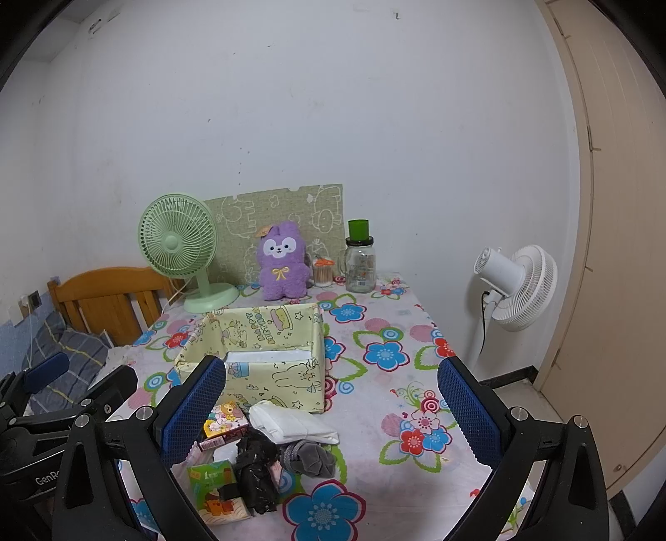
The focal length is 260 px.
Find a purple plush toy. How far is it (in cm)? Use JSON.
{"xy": [283, 266], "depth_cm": 65.8}
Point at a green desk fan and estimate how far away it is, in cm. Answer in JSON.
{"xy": [183, 254], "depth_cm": 53.3}
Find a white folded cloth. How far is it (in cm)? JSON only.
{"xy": [291, 423], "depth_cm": 23.9}
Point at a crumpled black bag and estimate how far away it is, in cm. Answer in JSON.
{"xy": [256, 468], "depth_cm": 20.4}
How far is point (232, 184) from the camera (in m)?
0.684
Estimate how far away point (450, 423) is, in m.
0.278
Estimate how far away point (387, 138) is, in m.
0.650
